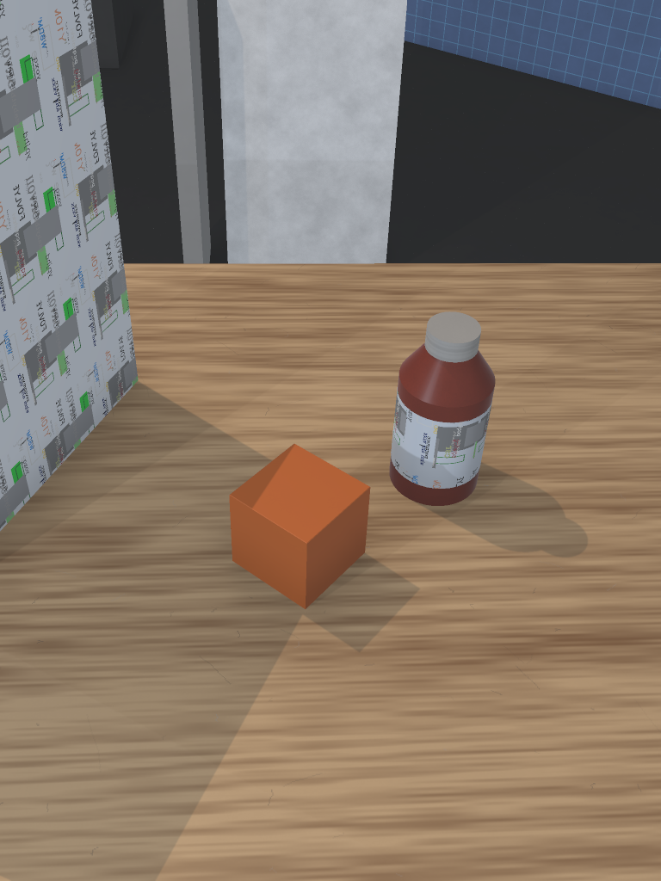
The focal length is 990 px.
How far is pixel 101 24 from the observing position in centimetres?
306.8

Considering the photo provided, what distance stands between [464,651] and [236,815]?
147 mm

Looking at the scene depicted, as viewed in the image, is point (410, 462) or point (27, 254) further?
point (410, 462)

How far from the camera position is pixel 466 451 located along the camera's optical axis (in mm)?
578

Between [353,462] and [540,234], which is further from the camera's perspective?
[540,234]

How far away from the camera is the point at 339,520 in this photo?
52.5 centimetres

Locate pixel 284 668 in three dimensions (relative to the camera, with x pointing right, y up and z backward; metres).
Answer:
(-0.024, -0.118, -0.513)

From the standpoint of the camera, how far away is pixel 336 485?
53.7 cm

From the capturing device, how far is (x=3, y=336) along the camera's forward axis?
0.526 metres

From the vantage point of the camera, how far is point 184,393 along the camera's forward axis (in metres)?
0.675

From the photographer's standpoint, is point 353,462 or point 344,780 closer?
point 344,780

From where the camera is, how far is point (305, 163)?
2114 mm

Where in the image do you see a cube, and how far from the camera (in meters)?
[299,524], 0.515 meters

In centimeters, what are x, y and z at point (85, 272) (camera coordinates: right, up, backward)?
(-14.4, 9.9, -58.3)

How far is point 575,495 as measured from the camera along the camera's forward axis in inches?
24.21

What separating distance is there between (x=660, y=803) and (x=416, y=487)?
0.723 ft

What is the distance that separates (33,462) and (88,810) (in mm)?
217

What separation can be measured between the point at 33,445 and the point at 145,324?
178 millimetres
